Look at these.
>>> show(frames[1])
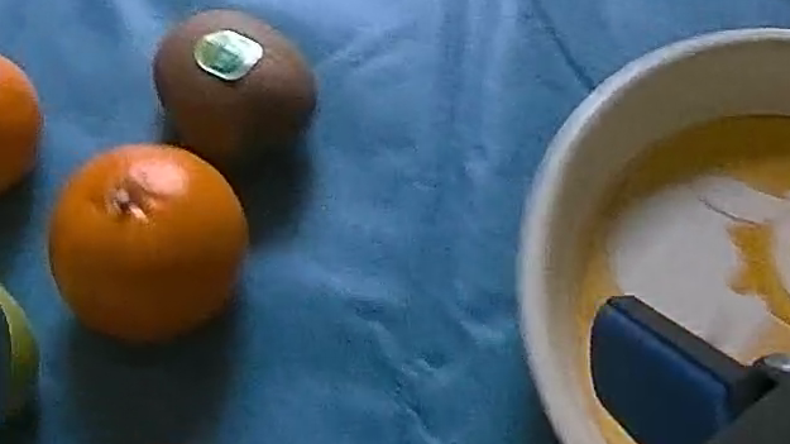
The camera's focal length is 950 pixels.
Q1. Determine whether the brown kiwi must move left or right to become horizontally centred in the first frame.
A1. Right.

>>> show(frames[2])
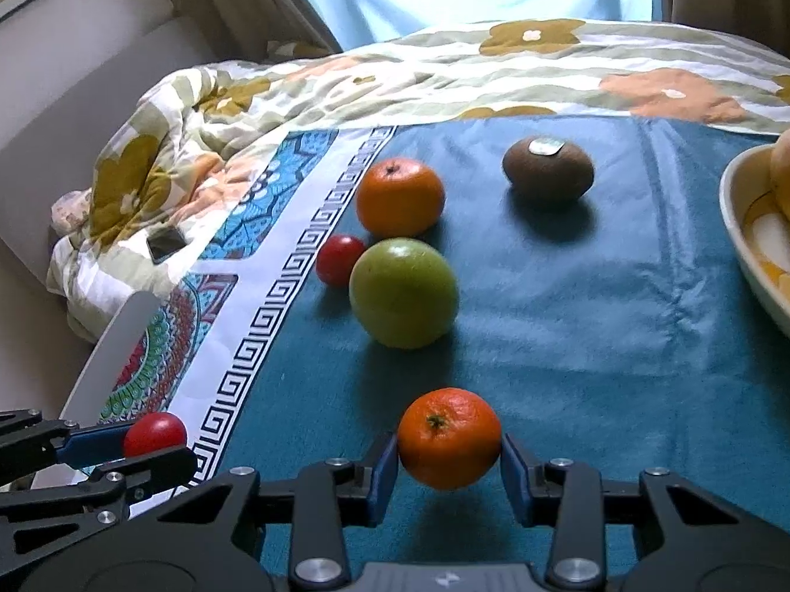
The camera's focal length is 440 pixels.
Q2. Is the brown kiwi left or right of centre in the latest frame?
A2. Right.

